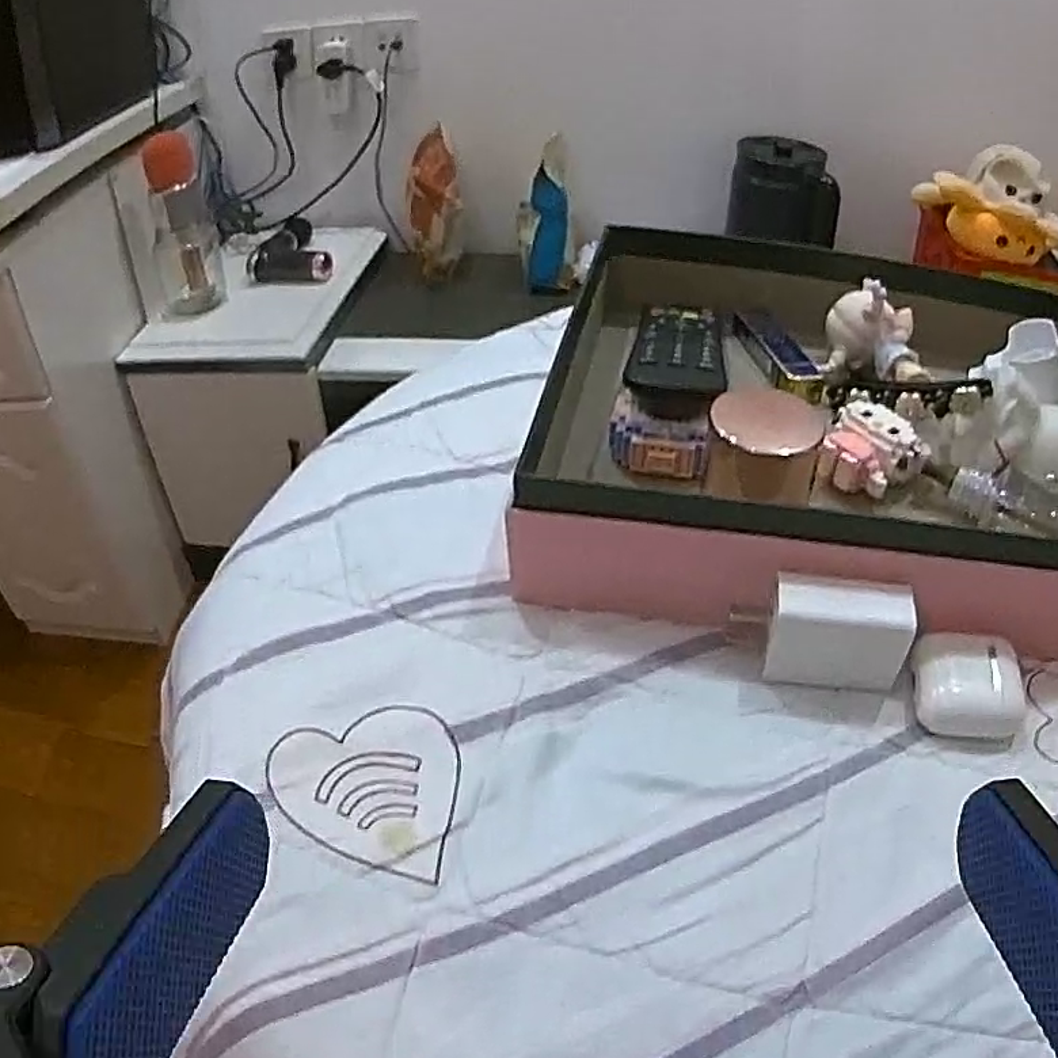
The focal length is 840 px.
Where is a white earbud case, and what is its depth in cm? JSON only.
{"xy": [966, 687], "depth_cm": 27.6}
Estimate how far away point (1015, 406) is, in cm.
34.5
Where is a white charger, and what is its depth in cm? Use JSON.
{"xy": [837, 628], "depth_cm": 27.6}
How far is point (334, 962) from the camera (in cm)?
21.2
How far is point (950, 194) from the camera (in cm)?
96.8
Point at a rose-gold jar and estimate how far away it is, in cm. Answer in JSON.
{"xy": [765, 445], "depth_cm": 30.7}
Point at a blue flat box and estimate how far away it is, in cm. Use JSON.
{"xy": [772, 347], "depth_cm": 43.0}
